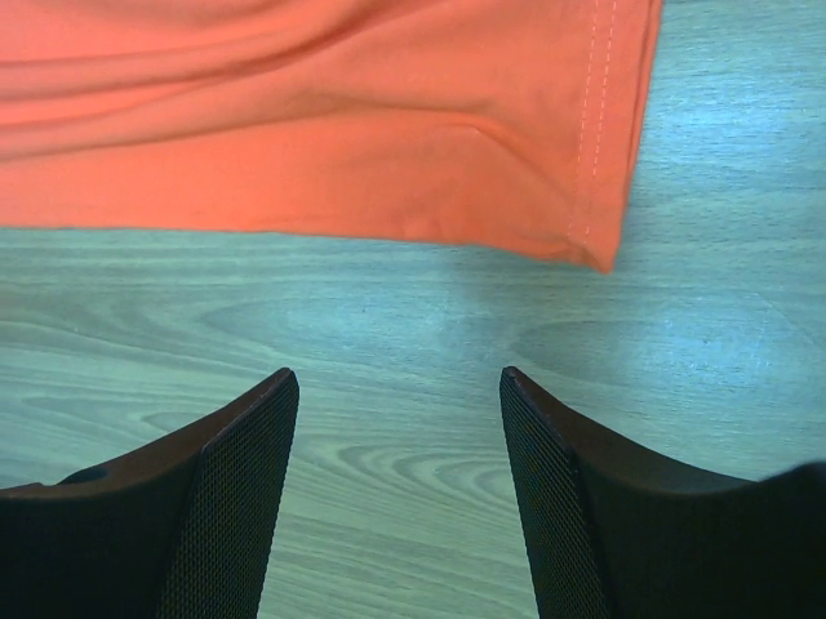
- Looking at this frame, should the TCP go left to align with the cloth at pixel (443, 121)? True or false?
- false
- Still short of the cloth after the jaws advance 42 millimetres straight ahead? True or false?
- true
